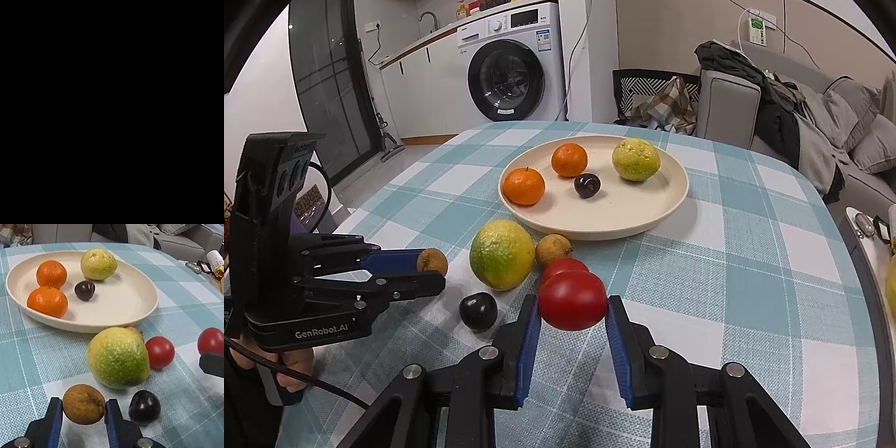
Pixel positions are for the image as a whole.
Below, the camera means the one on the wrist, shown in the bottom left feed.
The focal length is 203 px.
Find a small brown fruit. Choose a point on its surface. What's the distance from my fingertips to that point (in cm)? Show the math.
Where the fingertips would meet: pixel (83, 406), depth ~ 13.1 cm
Small brown fruit: pixel (84, 404), depth ~ 13.4 cm
Forward = object depth - fingertip depth = 13.4 - 13.1 = 0.3 cm
Right of the fingertips ~ 0.0 cm
Down from the fingertips ~ 0.0 cm
Distance = sqrt(forward**2 + right**2 + down**2) = sqrt(0.3**2 + 0.0**2 + 0.0**2) = 0.3 cm
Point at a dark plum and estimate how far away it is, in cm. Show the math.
Pixel: (85, 290)
Opposite edges: (81, 281), (90, 299)
Size in pixels = sqrt((90 - 81)**2 + (299 - 281)**2) = 20 px
True size ~ 3.1 cm
Distance = focal length * true size / size in pixels = 203 * 3.1 / 20 = 31.5 cm
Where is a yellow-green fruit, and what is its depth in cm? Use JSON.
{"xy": [99, 265], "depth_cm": 31.6}
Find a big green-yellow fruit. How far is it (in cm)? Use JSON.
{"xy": [117, 358], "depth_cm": 17.5}
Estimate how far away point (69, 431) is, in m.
0.172
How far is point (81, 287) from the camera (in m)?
0.291
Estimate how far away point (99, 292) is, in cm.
32.2
